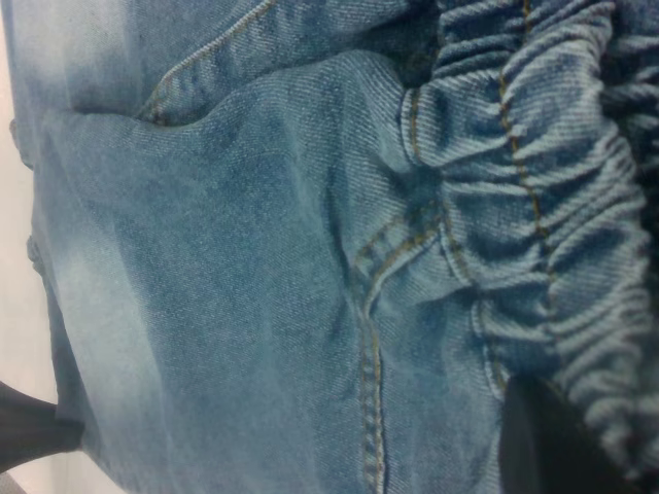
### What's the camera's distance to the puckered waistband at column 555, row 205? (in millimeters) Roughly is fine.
The camera is 110mm from the puckered waistband at column 555, row 205.

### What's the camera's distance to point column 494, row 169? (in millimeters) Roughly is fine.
The camera is 115mm from point column 494, row 169.

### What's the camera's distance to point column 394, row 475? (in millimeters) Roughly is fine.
The camera is 175mm from point column 394, row 475.

